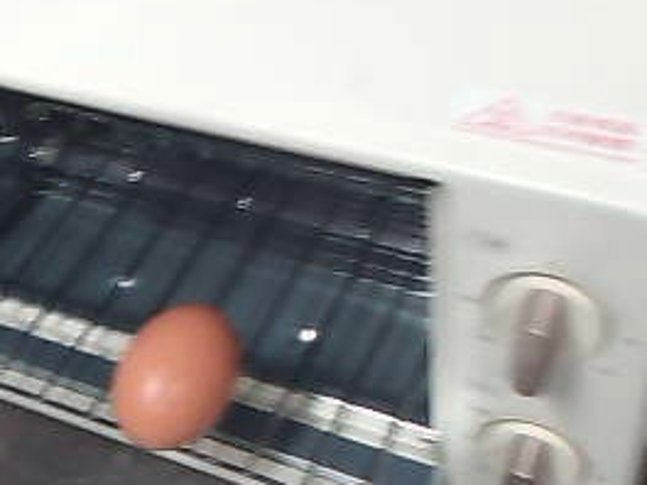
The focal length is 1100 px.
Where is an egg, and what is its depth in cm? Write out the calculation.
Position in the image: (175, 378)
Endpoints: (138, 441), (218, 309)
Size in the image = √((218 - 138)² + (441 - 309)²) = 154 px
Actual size ≈ 6.1 cm
Distance = focal length · actual size / size in the image = 1100 · 6.1 / 154 = 43.6 cm
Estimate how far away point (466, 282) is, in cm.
33.5
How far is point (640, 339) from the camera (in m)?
0.318
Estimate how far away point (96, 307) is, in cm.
53.8
